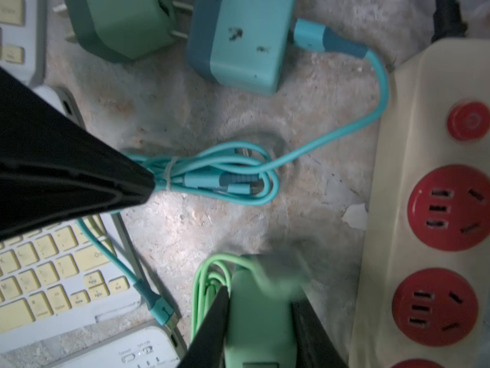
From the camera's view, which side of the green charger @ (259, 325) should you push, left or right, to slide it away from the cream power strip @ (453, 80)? Right
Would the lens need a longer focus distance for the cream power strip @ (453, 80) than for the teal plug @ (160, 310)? No
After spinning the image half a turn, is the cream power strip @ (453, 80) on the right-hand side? No
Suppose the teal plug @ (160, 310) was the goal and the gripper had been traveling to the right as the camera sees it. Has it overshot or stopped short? Overshot
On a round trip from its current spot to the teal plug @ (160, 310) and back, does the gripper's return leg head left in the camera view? No
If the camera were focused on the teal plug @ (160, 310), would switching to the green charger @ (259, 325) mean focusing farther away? No
